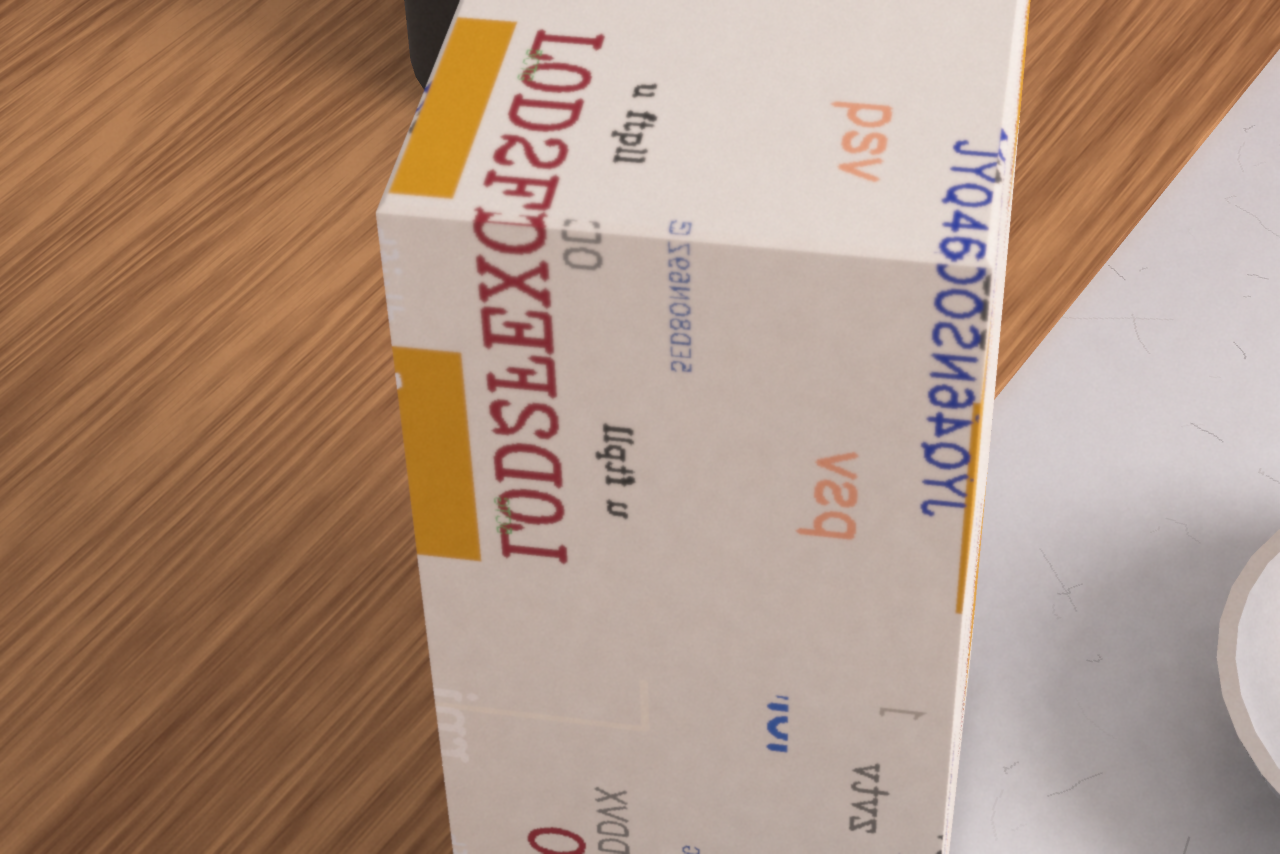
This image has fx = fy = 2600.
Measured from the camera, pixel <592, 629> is thirty-one centimetres away.
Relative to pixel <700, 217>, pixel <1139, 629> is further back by nineteen centimetres.
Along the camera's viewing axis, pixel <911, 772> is thirty-two centimetres out.
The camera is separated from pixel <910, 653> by thirty-one centimetres.
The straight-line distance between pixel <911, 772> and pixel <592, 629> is four centimetres.
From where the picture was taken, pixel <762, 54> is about twenty-nine centimetres away.
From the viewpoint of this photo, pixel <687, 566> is thirty centimetres away.
